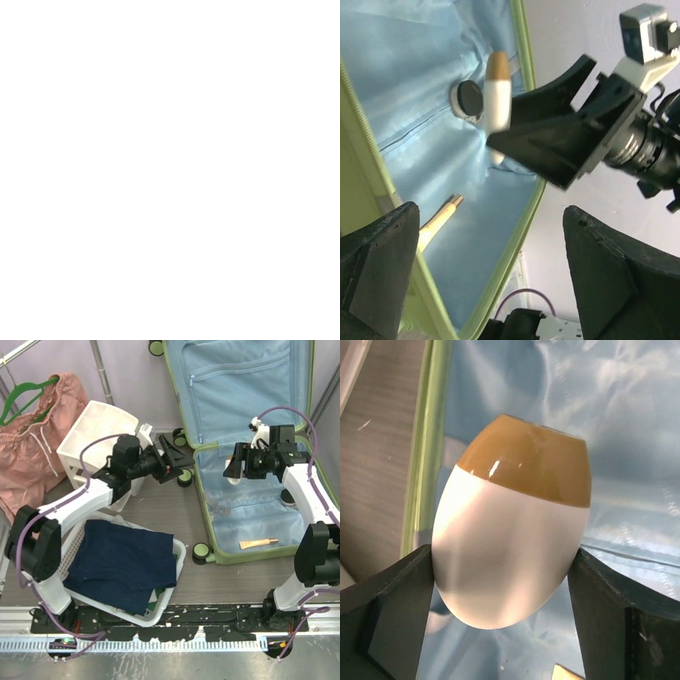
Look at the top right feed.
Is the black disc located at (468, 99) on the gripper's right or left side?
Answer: Left
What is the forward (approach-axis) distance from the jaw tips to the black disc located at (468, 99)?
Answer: 35.3 centimeters
